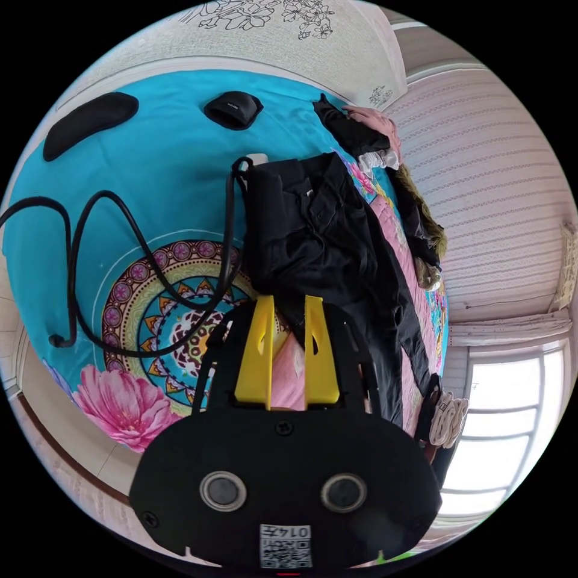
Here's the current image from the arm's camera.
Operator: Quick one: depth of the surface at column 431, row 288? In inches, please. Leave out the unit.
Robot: 21.6
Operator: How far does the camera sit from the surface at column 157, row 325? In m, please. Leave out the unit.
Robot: 0.108
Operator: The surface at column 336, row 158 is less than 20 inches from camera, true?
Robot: yes
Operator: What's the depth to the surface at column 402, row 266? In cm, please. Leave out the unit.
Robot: 44.4
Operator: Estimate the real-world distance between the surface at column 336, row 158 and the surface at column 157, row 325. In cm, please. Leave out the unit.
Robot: 38.3
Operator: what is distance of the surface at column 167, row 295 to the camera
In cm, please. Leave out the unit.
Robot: 11.7
